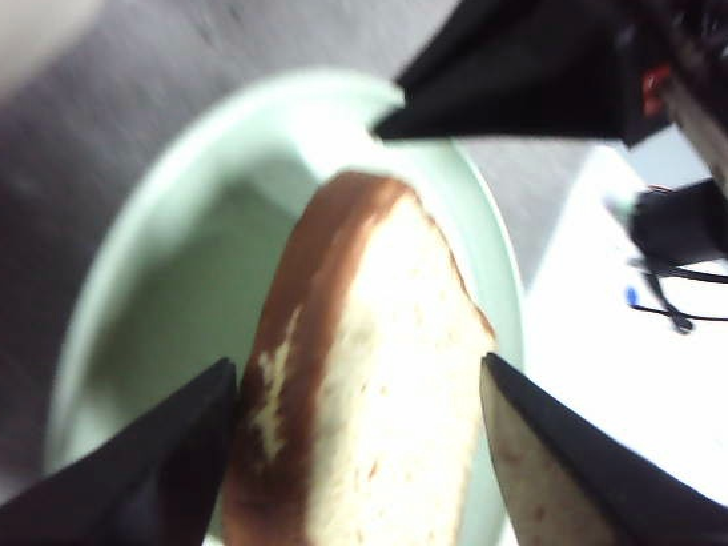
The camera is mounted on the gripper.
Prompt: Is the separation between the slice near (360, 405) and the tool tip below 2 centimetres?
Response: yes

